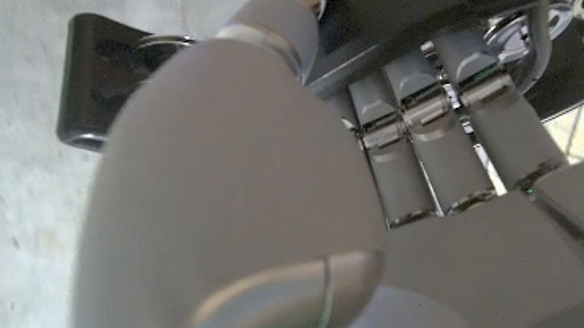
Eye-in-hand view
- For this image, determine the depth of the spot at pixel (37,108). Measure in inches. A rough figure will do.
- ~31 in
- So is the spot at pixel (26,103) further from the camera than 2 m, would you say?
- no
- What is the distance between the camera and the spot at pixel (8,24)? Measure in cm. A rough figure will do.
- ~73 cm
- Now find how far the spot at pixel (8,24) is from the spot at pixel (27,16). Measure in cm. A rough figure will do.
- ~3 cm
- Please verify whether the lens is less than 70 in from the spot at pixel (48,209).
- yes
